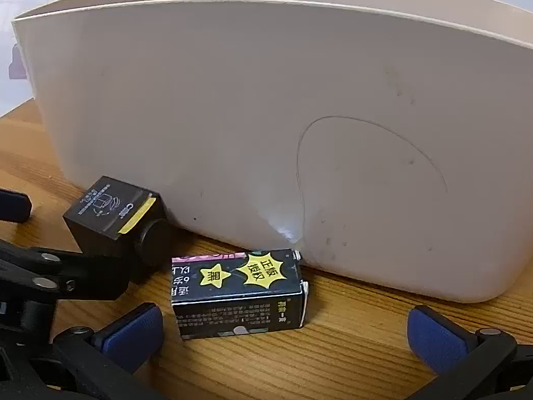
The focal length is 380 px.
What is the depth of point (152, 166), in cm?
15.7
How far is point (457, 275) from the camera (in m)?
0.14
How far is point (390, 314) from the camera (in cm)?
16.0
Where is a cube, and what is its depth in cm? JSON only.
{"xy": [113, 214], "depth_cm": 15.8}
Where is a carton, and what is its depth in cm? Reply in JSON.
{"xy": [241, 294], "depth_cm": 13.9}
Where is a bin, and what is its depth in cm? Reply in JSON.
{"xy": [319, 137], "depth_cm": 11.7}
